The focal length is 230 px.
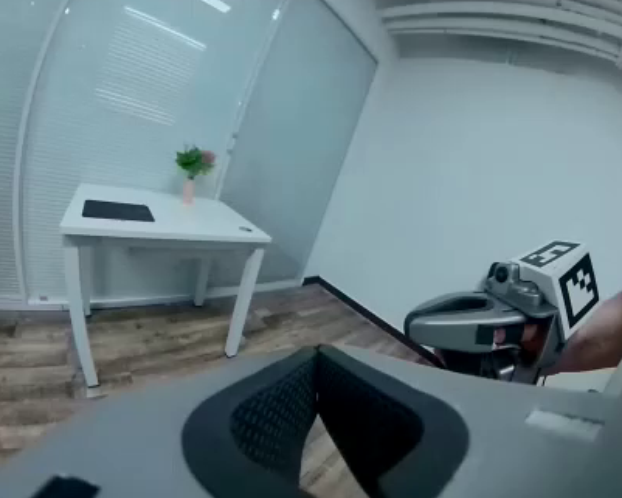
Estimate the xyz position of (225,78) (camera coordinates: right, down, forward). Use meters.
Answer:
(-0.534, -1.029, 1.170)

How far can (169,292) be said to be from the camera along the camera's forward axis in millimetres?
1532

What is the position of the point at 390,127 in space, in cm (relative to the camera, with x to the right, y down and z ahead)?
(78.4, -119.2, 205.6)

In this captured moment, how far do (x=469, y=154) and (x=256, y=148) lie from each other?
1735 millimetres

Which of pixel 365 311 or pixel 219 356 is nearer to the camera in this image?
pixel 219 356

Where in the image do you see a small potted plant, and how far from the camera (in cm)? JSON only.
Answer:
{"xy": [191, 162], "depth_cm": 107.4}

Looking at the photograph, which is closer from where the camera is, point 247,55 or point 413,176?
point 247,55

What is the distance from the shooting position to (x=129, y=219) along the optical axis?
0.753 metres

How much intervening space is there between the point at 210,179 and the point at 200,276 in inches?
27.00

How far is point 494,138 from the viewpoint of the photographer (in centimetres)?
150.3

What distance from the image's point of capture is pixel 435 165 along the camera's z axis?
1831 millimetres

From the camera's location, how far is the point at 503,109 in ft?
4.654

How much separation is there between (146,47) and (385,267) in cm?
238.5

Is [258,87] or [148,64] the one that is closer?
[148,64]

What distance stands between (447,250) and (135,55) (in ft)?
8.201

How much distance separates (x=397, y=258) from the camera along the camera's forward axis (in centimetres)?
207.2

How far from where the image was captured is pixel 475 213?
5.418ft

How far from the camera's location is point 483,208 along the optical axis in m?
1.611
